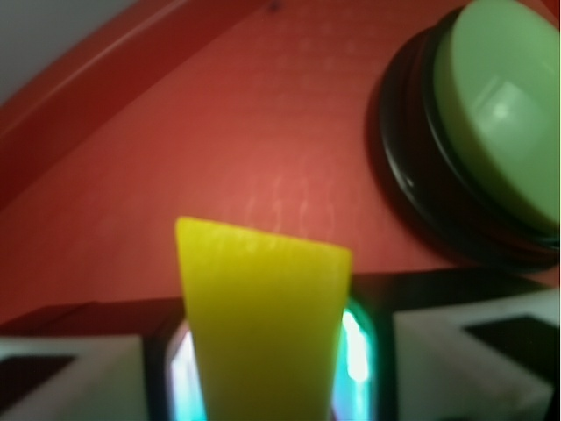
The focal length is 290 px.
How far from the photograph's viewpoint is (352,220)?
0.090 meters

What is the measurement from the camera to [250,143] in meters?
0.094

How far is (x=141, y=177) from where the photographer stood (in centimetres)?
9.0

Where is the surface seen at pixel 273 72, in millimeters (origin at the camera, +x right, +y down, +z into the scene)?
(2, -49, 98)

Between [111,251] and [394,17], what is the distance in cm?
12.9

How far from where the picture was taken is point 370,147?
0.094m

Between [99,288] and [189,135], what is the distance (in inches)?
2.17

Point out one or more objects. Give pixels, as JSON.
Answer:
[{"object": "wedge", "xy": [263, 328]}]

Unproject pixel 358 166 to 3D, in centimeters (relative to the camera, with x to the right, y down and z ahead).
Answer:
(3.0, -1.6, 9.3)

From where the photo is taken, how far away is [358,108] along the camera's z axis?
0.096m

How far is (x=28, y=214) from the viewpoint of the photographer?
0.087 metres

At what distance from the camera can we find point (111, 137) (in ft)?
0.301

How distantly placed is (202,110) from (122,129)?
2.7 centimetres

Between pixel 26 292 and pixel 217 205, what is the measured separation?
0.065 m

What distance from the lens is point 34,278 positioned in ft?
0.277
